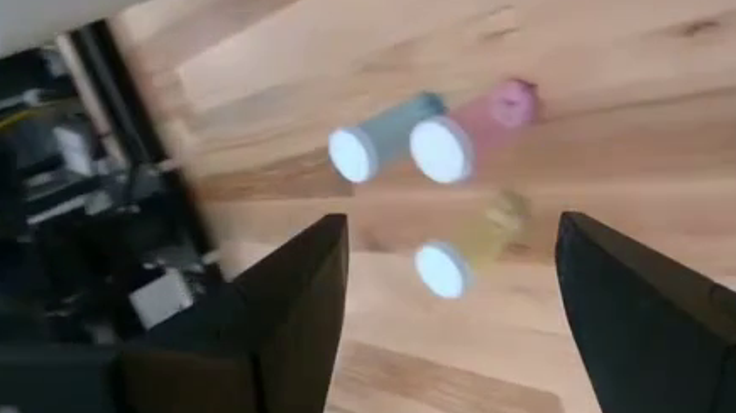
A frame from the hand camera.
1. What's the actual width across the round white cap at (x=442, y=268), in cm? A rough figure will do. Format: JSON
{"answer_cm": 3}
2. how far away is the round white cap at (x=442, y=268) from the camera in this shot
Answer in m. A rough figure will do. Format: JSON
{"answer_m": 0.25}
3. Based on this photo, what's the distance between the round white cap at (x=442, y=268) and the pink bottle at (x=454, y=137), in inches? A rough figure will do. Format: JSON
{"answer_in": 3}
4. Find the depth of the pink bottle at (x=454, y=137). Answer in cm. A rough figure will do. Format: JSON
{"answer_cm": 21}
